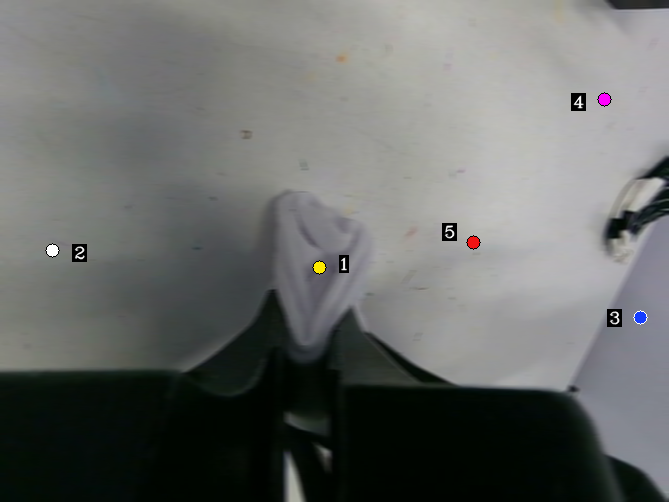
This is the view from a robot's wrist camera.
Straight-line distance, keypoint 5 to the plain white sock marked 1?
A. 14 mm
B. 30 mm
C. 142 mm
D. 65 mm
C.
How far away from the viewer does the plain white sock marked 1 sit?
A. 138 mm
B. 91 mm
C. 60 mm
A.
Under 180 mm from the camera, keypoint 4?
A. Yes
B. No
B.
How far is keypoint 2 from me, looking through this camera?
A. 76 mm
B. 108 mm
B.
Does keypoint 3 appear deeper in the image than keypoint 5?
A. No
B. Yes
B.
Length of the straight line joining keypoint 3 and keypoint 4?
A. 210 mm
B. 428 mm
B.
